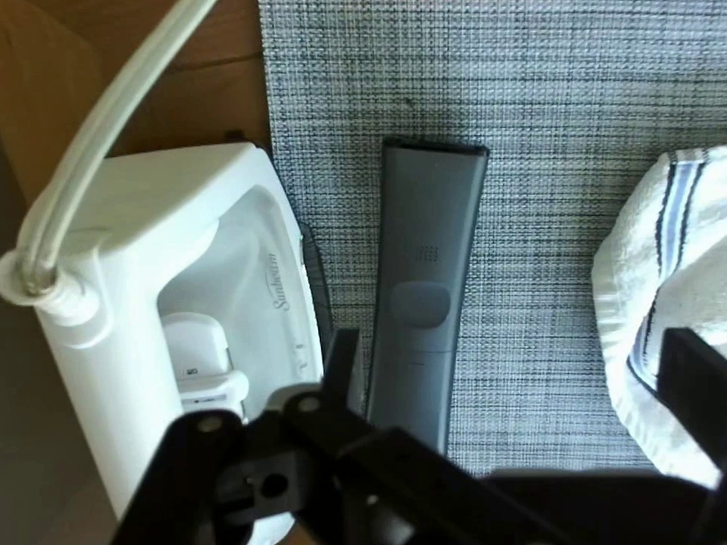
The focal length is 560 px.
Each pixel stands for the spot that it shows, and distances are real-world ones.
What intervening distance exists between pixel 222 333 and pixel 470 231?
0.426 ft

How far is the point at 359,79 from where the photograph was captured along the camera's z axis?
27.8 cm

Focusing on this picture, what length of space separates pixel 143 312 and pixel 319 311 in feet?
0.402

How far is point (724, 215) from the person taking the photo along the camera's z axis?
276mm

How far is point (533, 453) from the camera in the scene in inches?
13.77

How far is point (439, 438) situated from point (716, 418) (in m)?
0.204

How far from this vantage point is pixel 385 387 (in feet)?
1.008

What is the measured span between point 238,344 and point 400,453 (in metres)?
0.197

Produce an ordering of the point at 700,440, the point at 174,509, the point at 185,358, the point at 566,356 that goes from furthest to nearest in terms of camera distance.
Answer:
the point at 566,356 > the point at 185,358 > the point at 700,440 > the point at 174,509

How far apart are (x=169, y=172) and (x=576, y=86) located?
0.647ft

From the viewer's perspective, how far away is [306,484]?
4.59 inches

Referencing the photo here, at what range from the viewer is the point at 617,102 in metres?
0.272

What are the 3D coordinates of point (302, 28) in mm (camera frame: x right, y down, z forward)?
(-29, -117, 271)

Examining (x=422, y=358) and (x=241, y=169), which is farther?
(x=422, y=358)

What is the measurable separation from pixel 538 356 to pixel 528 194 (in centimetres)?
9.9

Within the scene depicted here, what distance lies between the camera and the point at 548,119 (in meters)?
0.278

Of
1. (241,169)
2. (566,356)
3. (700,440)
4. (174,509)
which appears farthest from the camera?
(566,356)

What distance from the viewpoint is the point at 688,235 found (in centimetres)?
27.8

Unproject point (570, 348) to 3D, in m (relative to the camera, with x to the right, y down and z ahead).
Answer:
(0.123, 0.045, 0.322)

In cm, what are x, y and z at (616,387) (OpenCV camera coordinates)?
(14.1, 6.5, 29.9)

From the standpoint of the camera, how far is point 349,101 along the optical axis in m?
0.282

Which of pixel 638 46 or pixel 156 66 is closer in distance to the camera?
pixel 156 66

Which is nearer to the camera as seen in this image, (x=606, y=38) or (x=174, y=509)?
(x=174, y=509)
